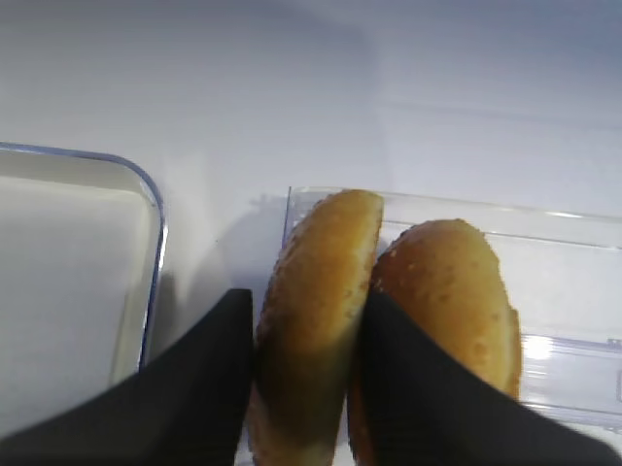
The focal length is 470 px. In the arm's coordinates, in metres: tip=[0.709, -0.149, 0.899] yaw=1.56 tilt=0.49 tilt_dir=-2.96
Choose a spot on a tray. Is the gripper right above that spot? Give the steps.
Tray: pixel (83, 225)
Going straight down, the gripper lands at: (311, 315)
Gap right in the picture ~ -0.113 m
Gap up in the picture ~ 0.031 m
Picture right, in the arm's axes = (cos(yaw), sin(yaw)) = (cos(1.56), sin(1.56)) = (0.011, 1.000)
Picture up, in the arm's axes = (-sin(yaw), cos(yaw)) = (-1.000, 0.011)
Move = gap right * picture right + gap up * picture up = -0.113 * (0.011, 1.000) + 0.031 * (-1.000, 0.011) = (-0.032, -0.113) m
Target = tip + move = (0.709, -0.149) + (-0.032, -0.113) = (0.677, -0.262) m
Length of the move = sqrt((-0.032)**2 + (-0.113)**2) = 0.117 m
Lined up (within 0.02 m)? 0.117 >= 0.02, so no
